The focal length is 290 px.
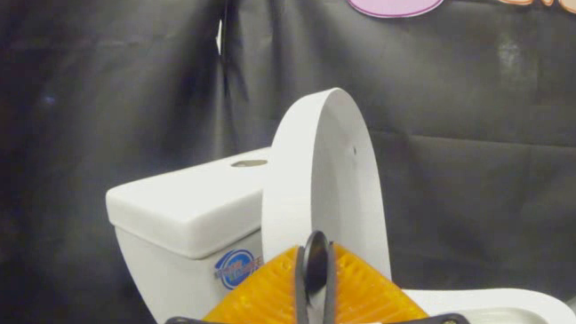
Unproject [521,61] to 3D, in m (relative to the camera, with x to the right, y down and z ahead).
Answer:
(0.283, -0.136, 0.251)

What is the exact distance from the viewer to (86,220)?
0.25 metres

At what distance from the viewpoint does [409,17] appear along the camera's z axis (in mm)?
311

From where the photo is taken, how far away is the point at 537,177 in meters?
0.26

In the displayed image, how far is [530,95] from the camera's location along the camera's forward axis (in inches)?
9.98

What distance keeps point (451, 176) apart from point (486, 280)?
193 mm

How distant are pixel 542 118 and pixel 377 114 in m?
0.22

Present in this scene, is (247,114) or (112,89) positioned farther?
(247,114)

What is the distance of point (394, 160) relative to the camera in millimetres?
347

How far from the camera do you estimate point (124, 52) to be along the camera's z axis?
252mm

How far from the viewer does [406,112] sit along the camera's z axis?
33.2 centimetres

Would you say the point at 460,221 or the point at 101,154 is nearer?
the point at 101,154

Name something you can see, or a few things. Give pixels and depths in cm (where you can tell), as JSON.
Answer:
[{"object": "round flush button", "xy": [249, 163]}, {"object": "tank", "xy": [185, 211], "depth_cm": 10.7}]

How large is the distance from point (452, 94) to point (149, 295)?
37.1 cm

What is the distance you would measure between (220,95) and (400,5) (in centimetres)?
27.8

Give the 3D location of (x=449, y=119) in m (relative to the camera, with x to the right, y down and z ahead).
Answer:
(0.193, -0.056, 0.309)

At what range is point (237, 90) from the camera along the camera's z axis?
37.7 centimetres
